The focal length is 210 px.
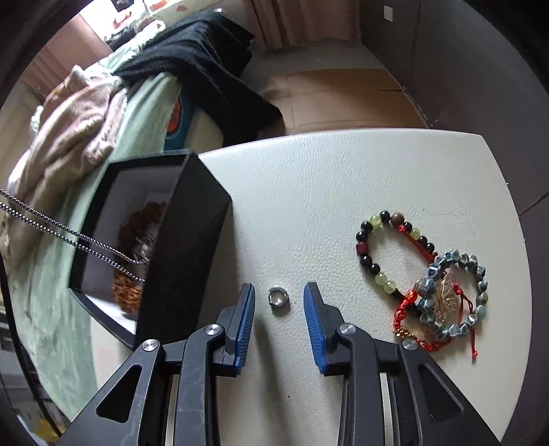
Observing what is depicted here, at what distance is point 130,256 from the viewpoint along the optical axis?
153 mm

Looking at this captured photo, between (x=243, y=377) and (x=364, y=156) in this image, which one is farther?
(x=364, y=156)

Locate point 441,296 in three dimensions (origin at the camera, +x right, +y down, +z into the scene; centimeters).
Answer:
(9.7, 3.6, 9.4)

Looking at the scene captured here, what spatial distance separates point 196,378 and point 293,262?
9.4cm

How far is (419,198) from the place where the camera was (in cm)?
12.5

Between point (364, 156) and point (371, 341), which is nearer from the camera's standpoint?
point (371, 341)

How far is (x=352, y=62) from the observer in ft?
2.692

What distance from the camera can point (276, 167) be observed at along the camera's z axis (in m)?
0.159

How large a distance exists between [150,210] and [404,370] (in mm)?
195

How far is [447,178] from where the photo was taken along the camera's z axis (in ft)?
0.402

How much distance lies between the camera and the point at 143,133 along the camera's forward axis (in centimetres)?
28.1

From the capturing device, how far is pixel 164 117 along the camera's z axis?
0.339 metres

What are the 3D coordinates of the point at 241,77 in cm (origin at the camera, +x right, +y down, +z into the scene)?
(-20.8, -91.5, 95.4)

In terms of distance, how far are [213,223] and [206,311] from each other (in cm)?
6.2

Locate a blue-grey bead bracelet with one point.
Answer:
(456, 295)

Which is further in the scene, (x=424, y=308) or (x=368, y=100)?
(x=368, y=100)

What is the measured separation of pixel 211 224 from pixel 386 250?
116mm

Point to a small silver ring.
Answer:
(279, 301)

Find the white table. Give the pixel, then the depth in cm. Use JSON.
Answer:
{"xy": [343, 178], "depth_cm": 14.3}

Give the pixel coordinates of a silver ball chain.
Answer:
(66, 239)

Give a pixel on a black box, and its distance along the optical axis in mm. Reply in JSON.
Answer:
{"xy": [185, 240], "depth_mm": 114}

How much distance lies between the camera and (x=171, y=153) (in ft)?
0.361
